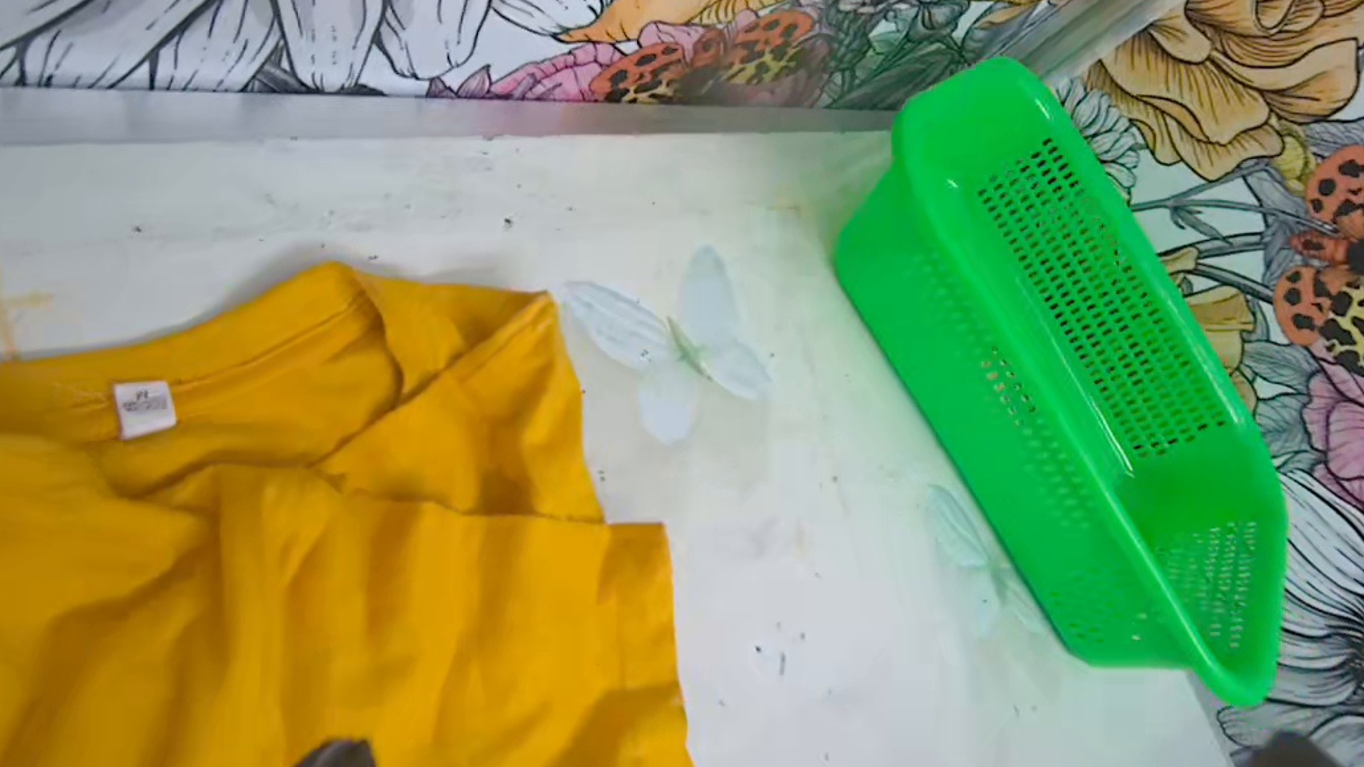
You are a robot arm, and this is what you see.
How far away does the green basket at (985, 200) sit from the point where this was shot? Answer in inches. Approx. 27.3 inches.
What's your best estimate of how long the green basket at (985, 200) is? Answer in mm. Approx. 363 millimetres.
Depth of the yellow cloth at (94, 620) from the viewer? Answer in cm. Approx. 24.2 centimetres.
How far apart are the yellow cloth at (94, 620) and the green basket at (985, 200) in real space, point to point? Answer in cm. Approx. 57.6 centimetres.
